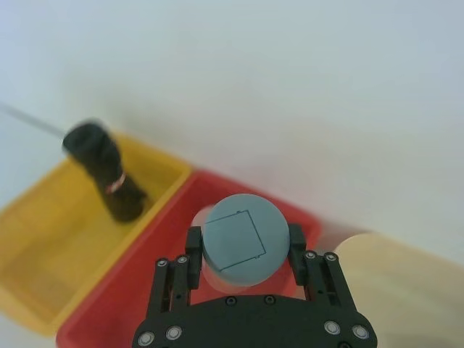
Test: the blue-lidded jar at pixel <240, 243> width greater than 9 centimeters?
No

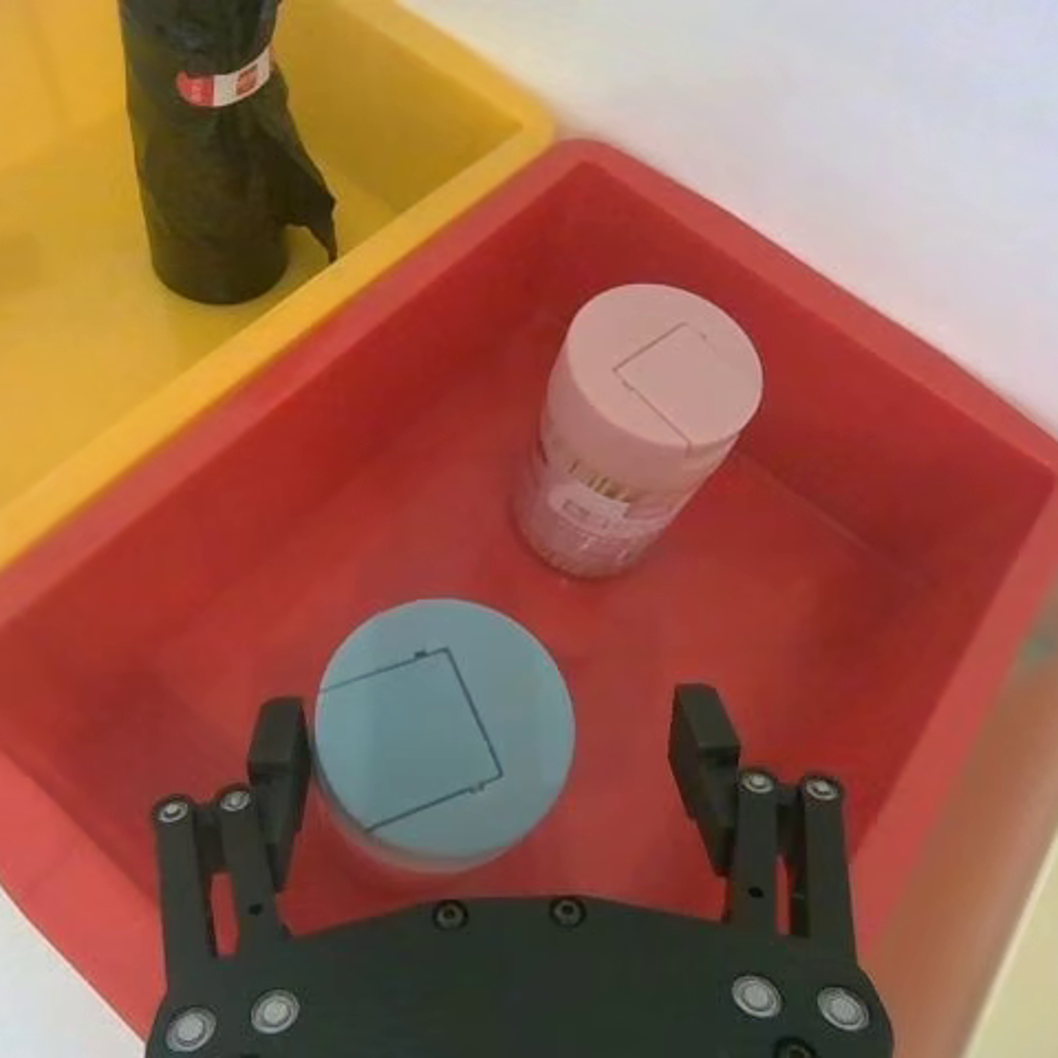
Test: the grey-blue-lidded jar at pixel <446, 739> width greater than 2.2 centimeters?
Yes

